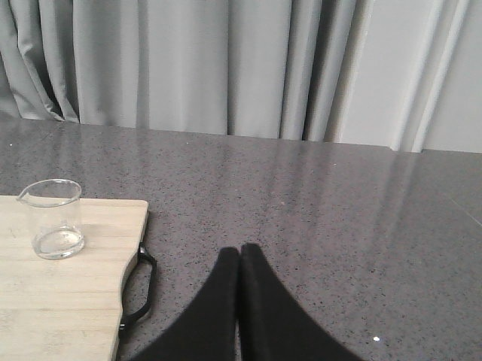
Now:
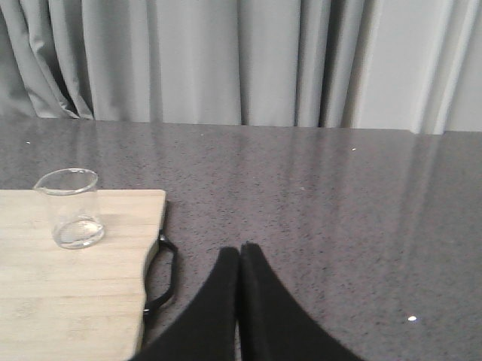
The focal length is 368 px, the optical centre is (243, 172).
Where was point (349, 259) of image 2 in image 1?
[322, 277]
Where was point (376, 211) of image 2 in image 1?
[352, 229]
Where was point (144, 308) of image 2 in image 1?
[120, 323]
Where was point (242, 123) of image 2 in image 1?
[228, 133]
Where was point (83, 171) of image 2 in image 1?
[68, 182]
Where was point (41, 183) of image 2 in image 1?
[24, 193]
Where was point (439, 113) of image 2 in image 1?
[418, 132]
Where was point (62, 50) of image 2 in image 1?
[50, 52]
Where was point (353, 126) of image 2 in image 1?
[335, 141]
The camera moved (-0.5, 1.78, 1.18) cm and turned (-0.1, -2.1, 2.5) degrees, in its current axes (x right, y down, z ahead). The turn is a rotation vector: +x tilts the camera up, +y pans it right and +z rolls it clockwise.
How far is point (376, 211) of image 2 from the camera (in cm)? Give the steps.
In image 1: (352, 229)
Lens distortion: small
With the camera's turn undone = (352, 229) rotated by (0.1, 2.1, -2.5) degrees = (369, 224)
Disparity in y = 224 - 211 = 13 px
Pixels from centre = 224 - 172 = 52 px
Depth = (focal length * move down - pixels from centre * move ahead) / disparity = (368 * 1.78 - 52 * 1.18) / 13 = (655.04 - 61.36) / 13 = 593.68 / 13 = 45.7 cm
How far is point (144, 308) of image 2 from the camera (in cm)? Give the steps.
In image 1: (120, 323)
Lens distortion: small
With the camera's turn undone = (120, 323) rotated by (0.1, 2.1, -2.5) degrees = (141, 325)
Disparity in y = 325 - 308 = 17 px
Pixels from centre = 325 - 172 = 153 px
Depth = (focal length * move down - pixels from centre * move ahead) / disparity = (368 * 1.78 - 153 * 1.18) / 17 = (655.04 - 180.54) / 17 = 474.5 / 17 = 27.9 cm
